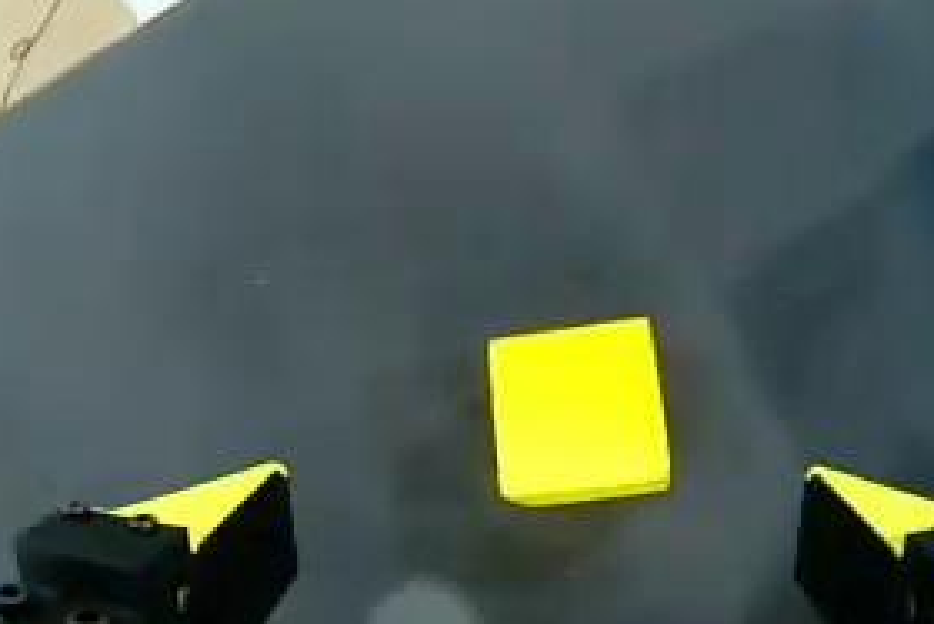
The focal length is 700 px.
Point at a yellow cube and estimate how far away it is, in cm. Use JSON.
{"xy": [572, 392], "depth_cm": 12.6}
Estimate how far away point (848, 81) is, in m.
0.18
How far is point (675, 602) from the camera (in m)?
0.13
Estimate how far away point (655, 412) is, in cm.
12.2
